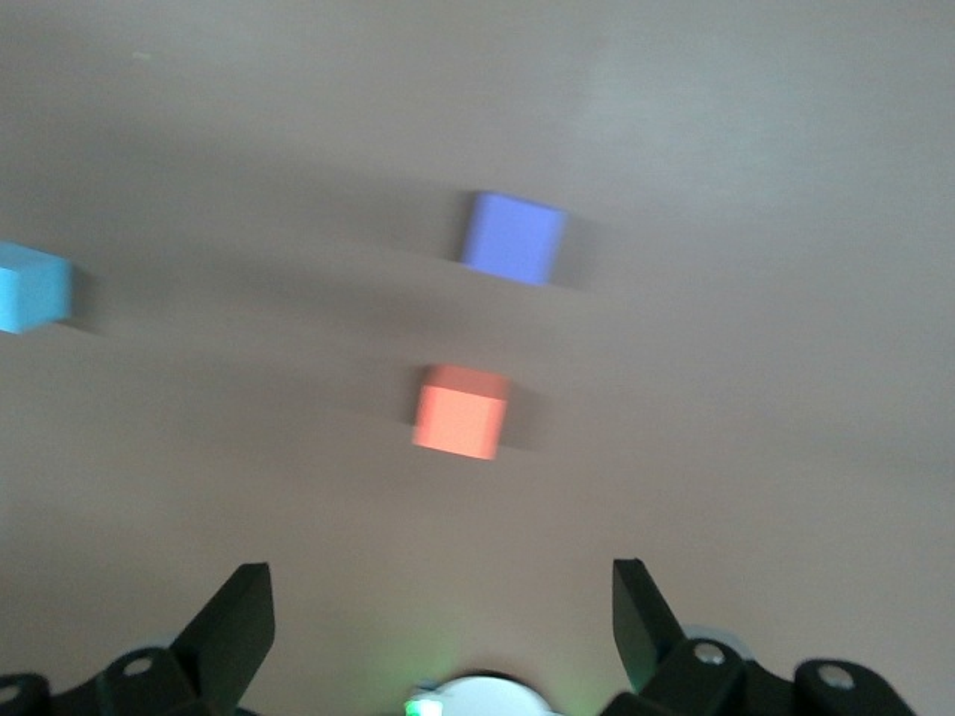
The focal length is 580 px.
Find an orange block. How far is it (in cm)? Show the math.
Position in the image: (463, 406)
Opposite edges: (452, 452), (470, 369)
Size in pixels = √((470 - 452)² + (452 - 369)²) = 85 px
Actual size ≈ 7.9 cm
Distance from the camera = focal length · actual size / size in pixels = 580 · 7.9 / 85 = 53.9 cm
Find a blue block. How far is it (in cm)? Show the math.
Position in the image: (515, 231)
Opposite edges: (470, 227), (555, 250)
Size in pixels = √((555 - 470)² + (250 - 227)²) = 88 px
Actual size ≈ 6.8 cm
Distance from the camera = focal length · actual size / size in pixels = 580 · 6.8 / 88 = 44.8 cm
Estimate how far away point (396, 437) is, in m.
0.588
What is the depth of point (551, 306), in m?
0.526
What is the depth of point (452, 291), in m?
0.531
